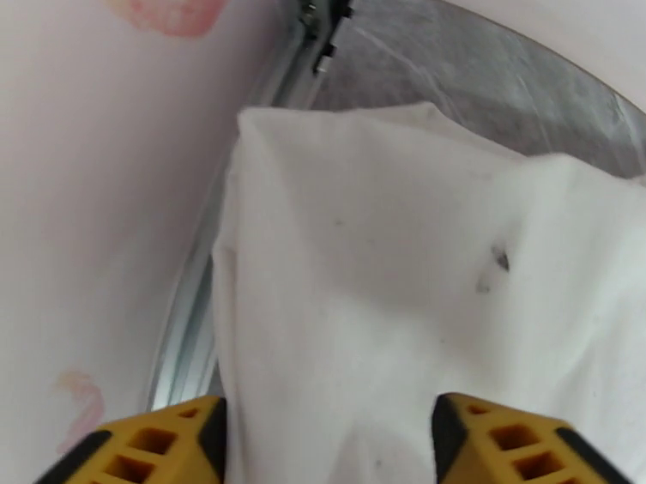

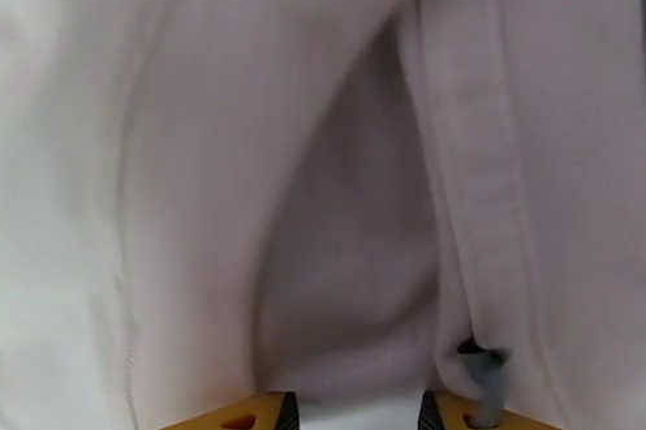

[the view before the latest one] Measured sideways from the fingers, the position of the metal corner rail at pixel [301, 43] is 0.020 m to the left.
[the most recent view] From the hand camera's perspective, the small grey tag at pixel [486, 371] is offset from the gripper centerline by 0.013 m up.
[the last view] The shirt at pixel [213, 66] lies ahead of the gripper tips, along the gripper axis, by 0.021 m.
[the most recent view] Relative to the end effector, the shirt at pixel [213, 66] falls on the left.
